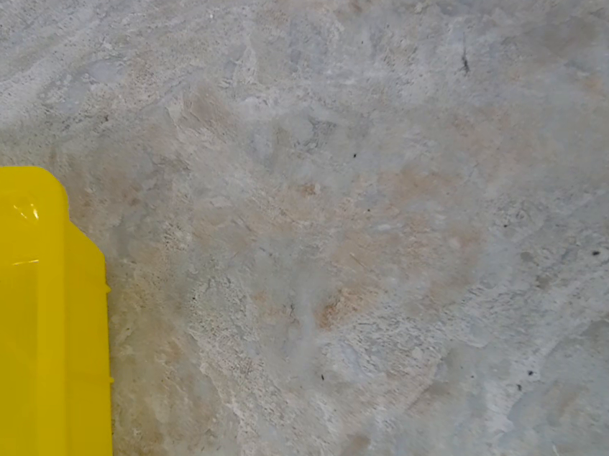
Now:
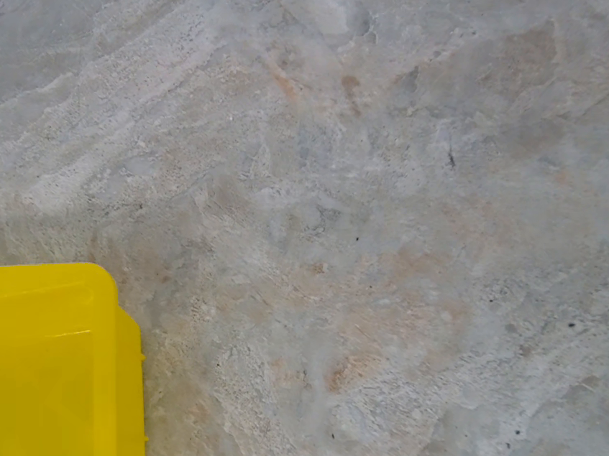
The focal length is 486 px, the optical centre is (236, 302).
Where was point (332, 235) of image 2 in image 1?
[326, 152]
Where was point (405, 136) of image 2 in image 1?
[412, 38]
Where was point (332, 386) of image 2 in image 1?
[323, 322]
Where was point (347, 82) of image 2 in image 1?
out of view
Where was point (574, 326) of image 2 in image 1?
[598, 254]
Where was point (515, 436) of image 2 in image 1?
[528, 377]
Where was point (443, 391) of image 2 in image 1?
[448, 327]
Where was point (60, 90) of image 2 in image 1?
out of view
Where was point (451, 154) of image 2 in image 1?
[464, 57]
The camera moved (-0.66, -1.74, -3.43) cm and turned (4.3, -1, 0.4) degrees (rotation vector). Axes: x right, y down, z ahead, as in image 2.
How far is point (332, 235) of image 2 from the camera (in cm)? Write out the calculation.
Same point in image 1: (326, 152)
Lens distortion: small, but non-square pixels can throw off triangulation
Estimated depth ≈ 29.4 cm
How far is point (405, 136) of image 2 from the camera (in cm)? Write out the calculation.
Same point in image 1: (412, 38)
Lens distortion: small, but non-square pixels can throw off triangulation
Estimated depth ≈ 30.4 cm
